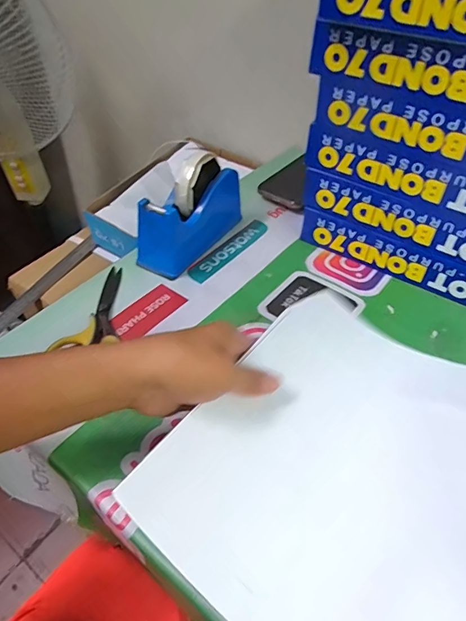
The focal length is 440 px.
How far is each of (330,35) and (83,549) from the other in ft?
1.974

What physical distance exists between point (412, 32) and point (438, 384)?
0.298 meters

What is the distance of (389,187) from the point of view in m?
0.468

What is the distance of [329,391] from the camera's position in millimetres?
365

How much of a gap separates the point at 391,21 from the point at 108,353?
1.154 ft

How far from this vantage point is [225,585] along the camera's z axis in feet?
0.894

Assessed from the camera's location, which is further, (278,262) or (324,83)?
(278,262)

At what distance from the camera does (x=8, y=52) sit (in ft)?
3.093

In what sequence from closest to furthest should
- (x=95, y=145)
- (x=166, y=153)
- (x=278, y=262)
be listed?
(x=278, y=262)
(x=166, y=153)
(x=95, y=145)

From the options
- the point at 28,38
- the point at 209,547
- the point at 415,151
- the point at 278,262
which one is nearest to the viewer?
the point at 209,547

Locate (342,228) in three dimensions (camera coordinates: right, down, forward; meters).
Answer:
(0.133, -0.100, 0.531)

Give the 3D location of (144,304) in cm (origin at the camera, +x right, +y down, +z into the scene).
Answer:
(-9.9, -0.7, 48.5)

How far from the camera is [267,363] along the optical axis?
36.3 centimetres

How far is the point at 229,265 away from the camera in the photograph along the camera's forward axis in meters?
0.541

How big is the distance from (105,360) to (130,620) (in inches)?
12.69

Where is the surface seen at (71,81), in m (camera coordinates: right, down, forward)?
(-0.278, -0.396, 0.753)

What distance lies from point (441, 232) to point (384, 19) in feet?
0.694

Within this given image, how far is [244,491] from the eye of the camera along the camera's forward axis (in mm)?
303

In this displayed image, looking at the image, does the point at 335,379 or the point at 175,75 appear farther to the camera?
the point at 175,75

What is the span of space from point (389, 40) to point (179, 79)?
0.725 metres

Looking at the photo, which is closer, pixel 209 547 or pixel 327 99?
pixel 209 547

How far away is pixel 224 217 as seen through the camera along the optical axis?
1.901ft

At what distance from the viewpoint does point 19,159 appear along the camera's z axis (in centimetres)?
93.8
